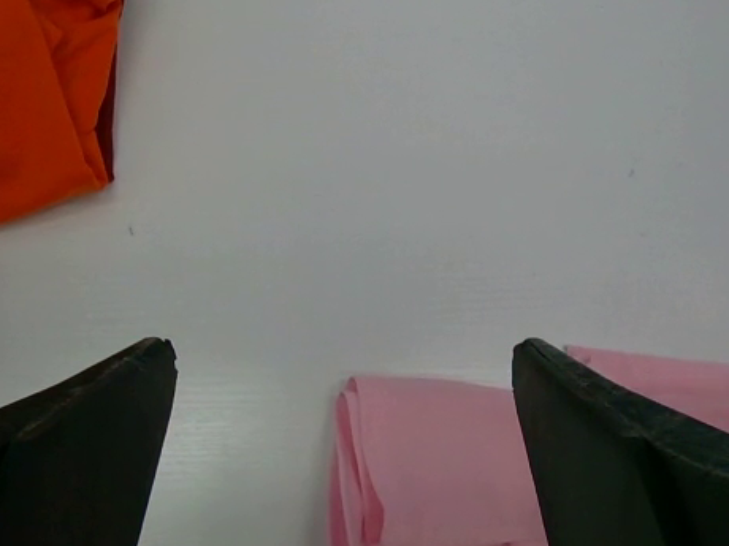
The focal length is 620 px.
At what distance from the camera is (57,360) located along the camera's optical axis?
363mm

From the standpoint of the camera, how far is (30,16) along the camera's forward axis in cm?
35.9

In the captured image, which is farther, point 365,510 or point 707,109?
point 707,109

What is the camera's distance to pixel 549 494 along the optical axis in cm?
12.0

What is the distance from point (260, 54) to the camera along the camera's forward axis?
450 millimetres

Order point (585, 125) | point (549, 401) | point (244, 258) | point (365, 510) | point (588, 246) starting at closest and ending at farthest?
point (549, 401) → point (365, 510) → point (244, 258) → point (588, 246) → point (585, 125)

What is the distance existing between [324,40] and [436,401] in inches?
10.84

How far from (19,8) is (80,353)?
0.665 feet

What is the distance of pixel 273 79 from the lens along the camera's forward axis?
17.52 inches

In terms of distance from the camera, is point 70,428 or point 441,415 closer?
point 70,428

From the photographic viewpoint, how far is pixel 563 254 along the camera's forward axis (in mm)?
439

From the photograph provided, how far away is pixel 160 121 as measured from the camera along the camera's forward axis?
42.1 cm

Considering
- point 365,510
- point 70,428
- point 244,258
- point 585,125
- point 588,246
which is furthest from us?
point 585,125

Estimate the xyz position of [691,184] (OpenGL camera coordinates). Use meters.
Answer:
(0.254, 0.069, -0.477)

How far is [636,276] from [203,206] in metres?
0.31

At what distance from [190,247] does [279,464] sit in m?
0.15

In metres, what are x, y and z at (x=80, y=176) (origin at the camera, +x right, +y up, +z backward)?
(-0.171, 0.058, -0.372)

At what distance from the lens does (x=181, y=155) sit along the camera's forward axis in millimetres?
416

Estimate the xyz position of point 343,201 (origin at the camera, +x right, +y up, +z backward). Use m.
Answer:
(-0.014, 0.049, -0.425)

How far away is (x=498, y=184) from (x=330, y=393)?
7.61 inches

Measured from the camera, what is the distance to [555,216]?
1.470 ft

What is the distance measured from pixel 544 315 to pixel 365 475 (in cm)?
16.8

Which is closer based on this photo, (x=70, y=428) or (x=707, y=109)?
(x=70, y=428)
